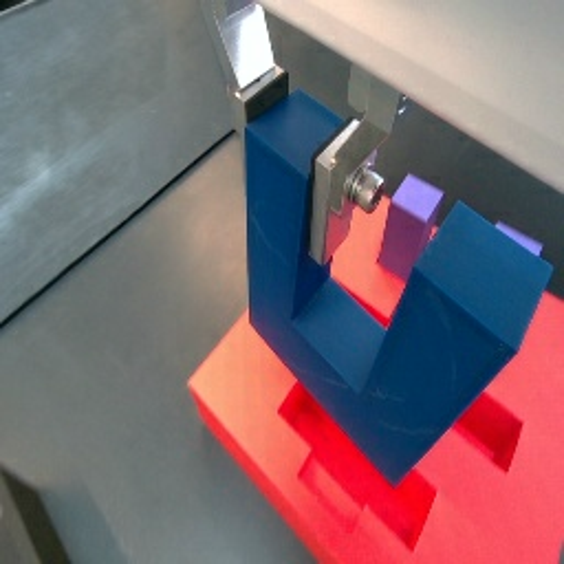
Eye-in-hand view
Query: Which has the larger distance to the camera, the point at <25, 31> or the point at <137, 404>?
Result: the point at <25, 31>
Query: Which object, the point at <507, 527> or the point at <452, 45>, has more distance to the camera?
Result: the point at <507, 527>
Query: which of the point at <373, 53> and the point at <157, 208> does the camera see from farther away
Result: the point at <157, 208>
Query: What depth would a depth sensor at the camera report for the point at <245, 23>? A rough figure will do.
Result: 5 inches
